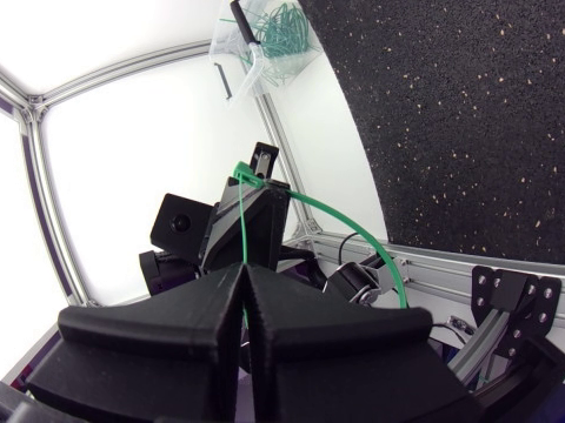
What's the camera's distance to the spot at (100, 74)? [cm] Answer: 60.3 cm.
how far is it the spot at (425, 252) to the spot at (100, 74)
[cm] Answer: 96.5 cm.
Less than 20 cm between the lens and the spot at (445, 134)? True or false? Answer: False.
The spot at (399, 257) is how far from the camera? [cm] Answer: 48.0 cm.
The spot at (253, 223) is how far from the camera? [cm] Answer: 15.4 cm.
